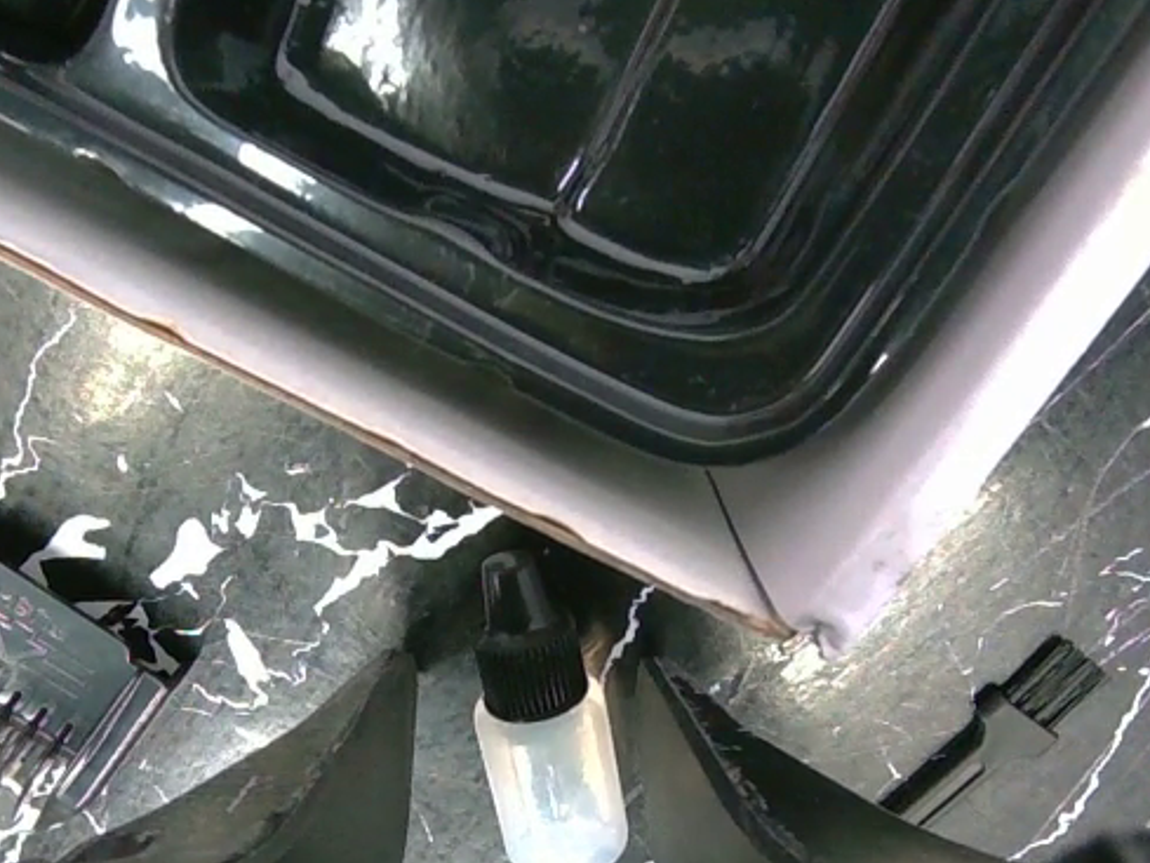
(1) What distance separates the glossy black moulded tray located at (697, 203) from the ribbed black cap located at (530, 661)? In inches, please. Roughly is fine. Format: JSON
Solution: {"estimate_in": 3}
